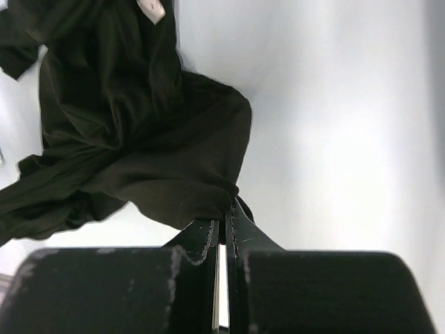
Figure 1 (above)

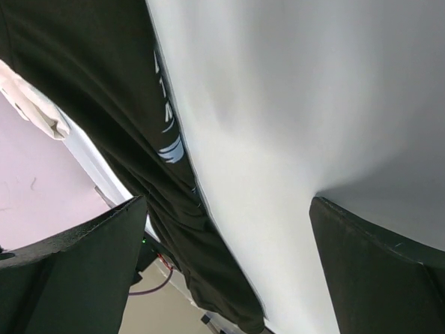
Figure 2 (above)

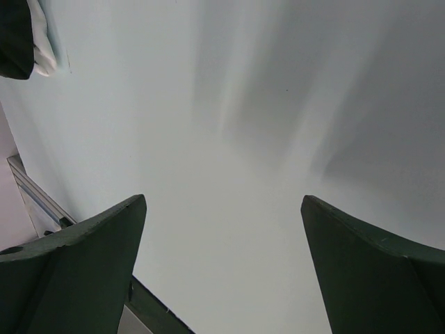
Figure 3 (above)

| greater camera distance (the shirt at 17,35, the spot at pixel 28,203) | The spot at pixel 28,203. |
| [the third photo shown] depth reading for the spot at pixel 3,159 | 0.569 m. |
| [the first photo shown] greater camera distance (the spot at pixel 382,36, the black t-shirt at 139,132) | The black t-shirt at 139,132. |
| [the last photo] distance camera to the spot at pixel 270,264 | 0.224 m. |
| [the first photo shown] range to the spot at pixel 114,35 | 0.281 m. |
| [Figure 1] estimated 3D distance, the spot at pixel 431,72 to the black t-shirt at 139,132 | 0.273 m. |
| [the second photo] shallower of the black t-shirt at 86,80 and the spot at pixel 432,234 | The spot at pixel 432,234. |
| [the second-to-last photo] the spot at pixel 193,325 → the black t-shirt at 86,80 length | 1.202 m. |
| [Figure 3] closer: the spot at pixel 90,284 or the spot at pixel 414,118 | The spot at pixel 90,284. |
